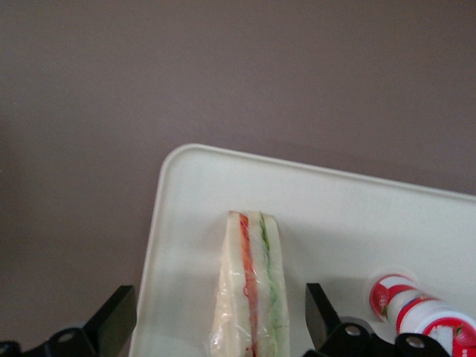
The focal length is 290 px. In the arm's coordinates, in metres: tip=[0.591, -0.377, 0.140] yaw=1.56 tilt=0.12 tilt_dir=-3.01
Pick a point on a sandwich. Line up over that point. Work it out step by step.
Sandwich: at (252, 290)
Going straight down, the gripper lands at: (228, 234)
Error right in the image ≈ 0.020 m
Error up in the image ≈ -0.037 m
Image right, in the arm's axes = (cos(yaw), sin(yaw)) = (cos(1.56), sin(1.56)) = (0.011, 1.000)
Image up, in the arm's axes = (-sin(yaw), cos(yaw)) = (-1.000, 0.011)
Move = error right × image right + error up × image up = 0.020 × (0.011, 1.000) + (-0.037) × (-1.000, 0.011) = (0.037, 0.020) m
New position = tip + move = (0.591, -0.377) + (0.037, 0.020) = (0.628, -0.357) m
Length of the move = √(0.037² + 0.020²) = 0.042 m
Lined up to begin with (within 0.02 m)? 0.042 ≥ 0.02, so no
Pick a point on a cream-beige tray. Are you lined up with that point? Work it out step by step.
Cream-beige tray: at (201, 193)
Going straight down, the gripper lands at: (228, 234)
Error right in the image ≈ -0.028 m
Error up in the image ≈ 0.036 m
Image right, in the arm's axes = (cos(yaw), sin(yaw)) = (cos(1.56), sin(1.56)) = (0.011, 1.000)
Image up, in the arm's axes = (-sin(yaw), cos(yaw)) = (-1.000, 0.011)
Move = error right × image right + error up × image up = -0.028 × (0.011, 1.000) + 0.036 × (-1.000, 0.011) = (-0.036, -0.028) m
New position = tip + move = (0.591, -0.377) + (-0.036, -0.028) = (0.555, -0.405) m
Length of the move = √((-0.036)² + (-0.028)²) = 0.046 m
Lined up (within 0.02 m)? 0.046 ≥ 0.02, so no
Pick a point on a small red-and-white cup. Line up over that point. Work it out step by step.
Small red-and-white cup: at (416, 313)
Going straight down, the gripper lands at: (228, 234)
Error right in the image ≈ 0.151 m
Error up in the image ≈ -0.055 m
Image right, in the arm's axes = (cos(yaw), sin(yaw)) = (cos(1.56), sin(1.56)) = (0.011, 1.000)
Image up, in the arm's axes = (-sin(yaw), cos(yaw)) = (-1.000, 0.011)
Move = error right × image right + error up × image up = 0.151 × (0.011, 1.000) + (-0.055) × (-1.000, 0.011) = (0.057, 0.150) m
New position = tip + move = (0.591, -0.377) + (0.057, 0.150) = (0.648, -0.227) m
Length of the move = √(0.057² + 0.150²) = 0.160 m
Lined up to begin with (within 0.02 m)? 0.160 ≥ 0.02, so no
